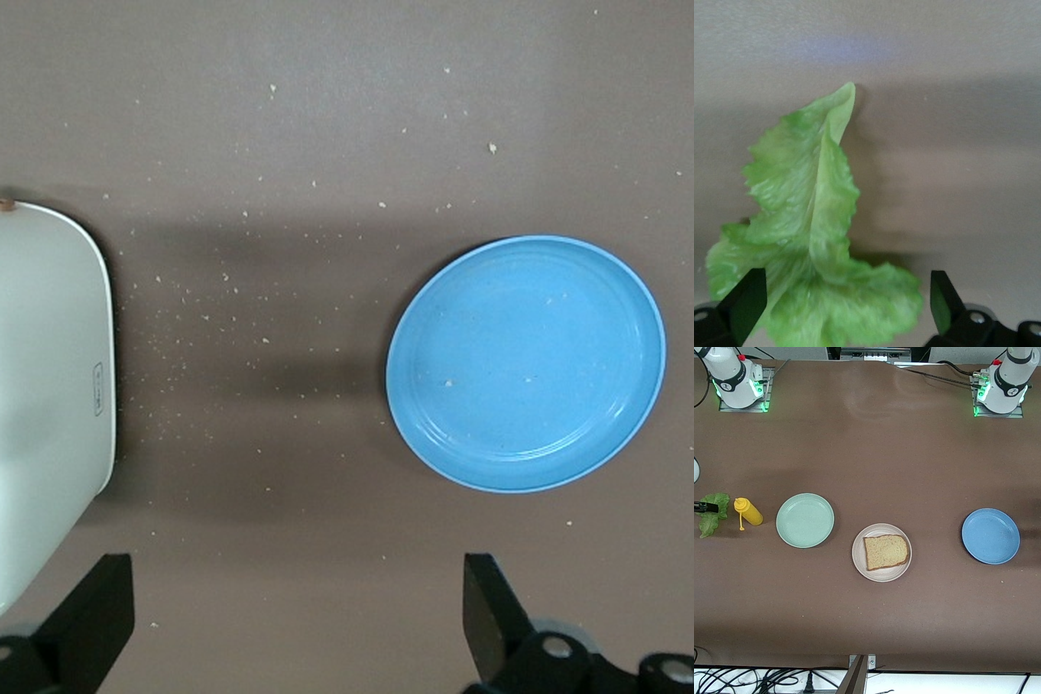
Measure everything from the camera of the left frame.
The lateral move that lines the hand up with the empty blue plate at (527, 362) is 15.3 centimeters to the right.
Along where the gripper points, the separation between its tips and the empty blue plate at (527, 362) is 25.6 centimeters.
